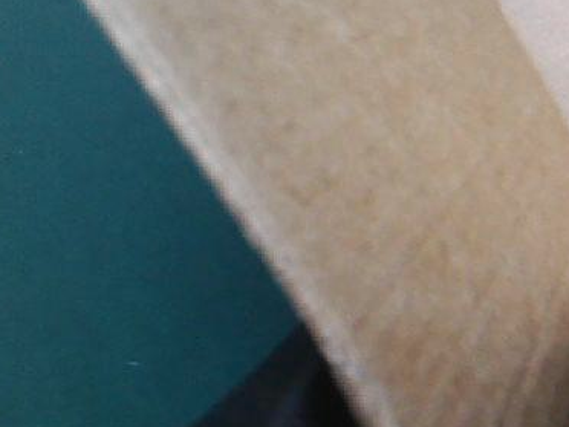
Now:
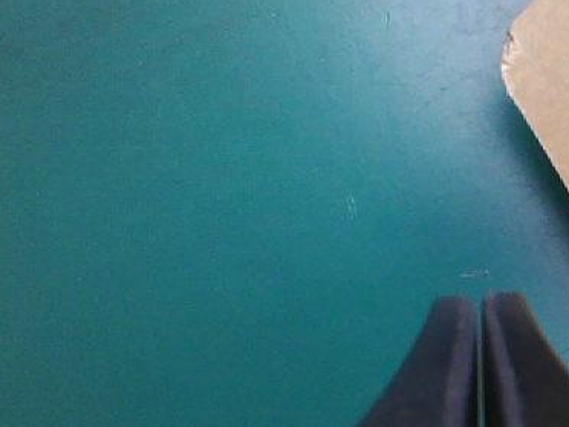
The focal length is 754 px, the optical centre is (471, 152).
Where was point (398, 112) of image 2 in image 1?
out of view
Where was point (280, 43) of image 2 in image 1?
out of view
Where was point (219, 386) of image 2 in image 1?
out of view
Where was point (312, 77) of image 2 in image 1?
out of view
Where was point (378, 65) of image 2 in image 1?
out of view
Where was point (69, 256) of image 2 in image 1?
out of view
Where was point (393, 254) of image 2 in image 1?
out of view
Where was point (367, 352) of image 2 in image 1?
out of view
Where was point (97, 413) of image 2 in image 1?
out of view
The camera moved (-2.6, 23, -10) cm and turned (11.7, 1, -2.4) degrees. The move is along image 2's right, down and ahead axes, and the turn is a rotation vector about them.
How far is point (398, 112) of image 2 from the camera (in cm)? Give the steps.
Same point in image 1: out of view, so can't triangulate
Depth by eye ~ 27.7 cm
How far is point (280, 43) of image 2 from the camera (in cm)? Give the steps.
Same point in image 1: out of view, so can't triangulate
Depth by eye ~ 27.8 cm
